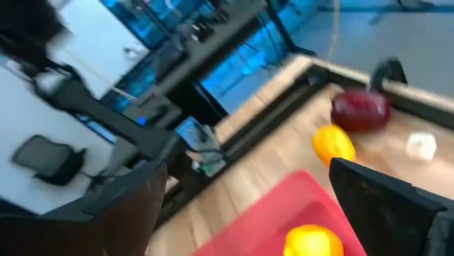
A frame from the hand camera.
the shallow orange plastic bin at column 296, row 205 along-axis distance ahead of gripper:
18 cm
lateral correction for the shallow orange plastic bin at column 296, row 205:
right
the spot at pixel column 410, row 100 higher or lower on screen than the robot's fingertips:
higher
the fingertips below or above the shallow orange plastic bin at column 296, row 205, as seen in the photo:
above
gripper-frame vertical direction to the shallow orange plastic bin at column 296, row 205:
down
